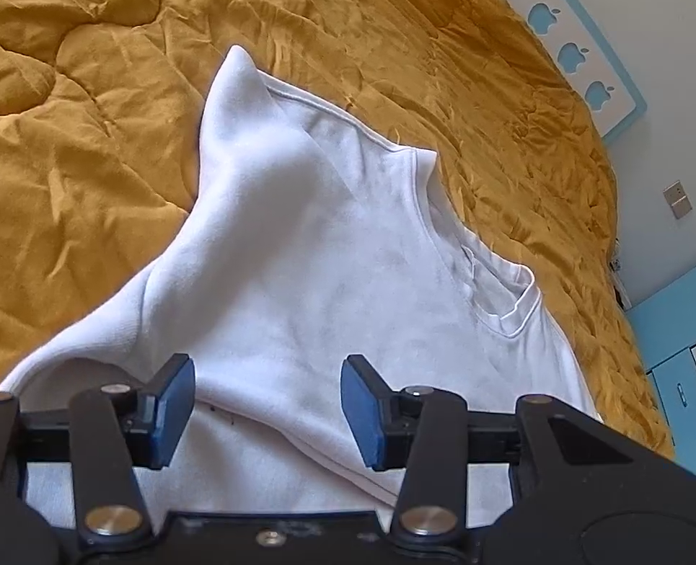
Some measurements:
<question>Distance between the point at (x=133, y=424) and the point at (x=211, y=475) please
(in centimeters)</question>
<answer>7.6 cm</answer>
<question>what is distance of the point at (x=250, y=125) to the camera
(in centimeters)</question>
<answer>29.1 cm</answer>
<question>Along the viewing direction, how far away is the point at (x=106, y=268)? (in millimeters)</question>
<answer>175 mm</answer>
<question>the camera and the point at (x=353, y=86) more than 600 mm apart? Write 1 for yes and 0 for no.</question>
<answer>0</answer>
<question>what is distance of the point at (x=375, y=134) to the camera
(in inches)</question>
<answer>16.4 in</answer>
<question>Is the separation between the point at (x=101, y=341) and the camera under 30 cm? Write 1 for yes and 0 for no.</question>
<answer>1</answer>
